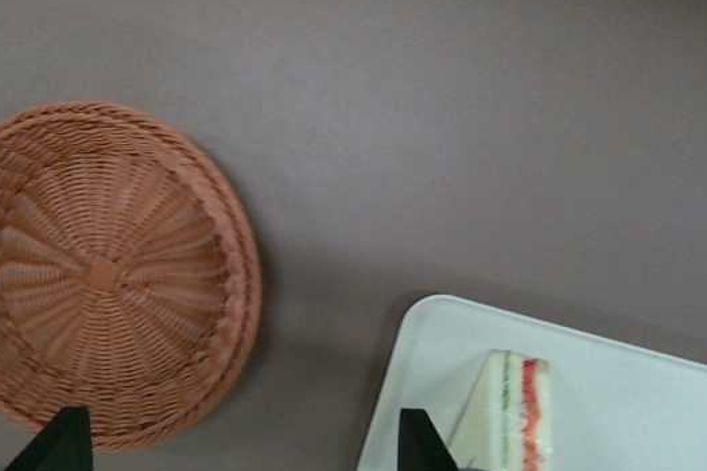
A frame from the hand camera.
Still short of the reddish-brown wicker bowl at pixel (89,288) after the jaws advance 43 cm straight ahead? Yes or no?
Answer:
no
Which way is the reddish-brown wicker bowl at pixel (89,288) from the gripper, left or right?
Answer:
left
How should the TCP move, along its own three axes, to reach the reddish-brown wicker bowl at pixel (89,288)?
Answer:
16.4 cm to the left / 3.5 cm down / 30.4 cm forward
